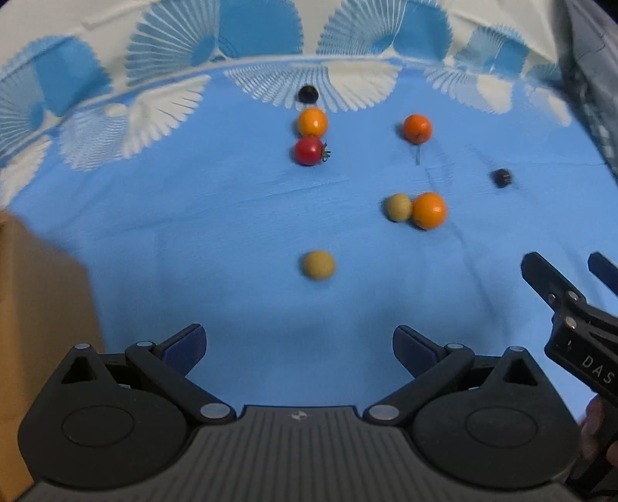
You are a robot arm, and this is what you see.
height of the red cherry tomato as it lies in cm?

It's 2cm tall.

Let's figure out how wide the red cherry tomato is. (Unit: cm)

It measures about 3cm.

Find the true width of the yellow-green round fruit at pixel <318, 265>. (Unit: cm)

The yellow-green round fruit at pixel <318, 265>: about 3cm.

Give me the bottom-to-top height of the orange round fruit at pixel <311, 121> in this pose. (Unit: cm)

I'd say 3cm.

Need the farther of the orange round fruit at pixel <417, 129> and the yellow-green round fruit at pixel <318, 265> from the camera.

That would be the orange round fruit.

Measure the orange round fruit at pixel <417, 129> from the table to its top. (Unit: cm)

Its top is 3cm up.

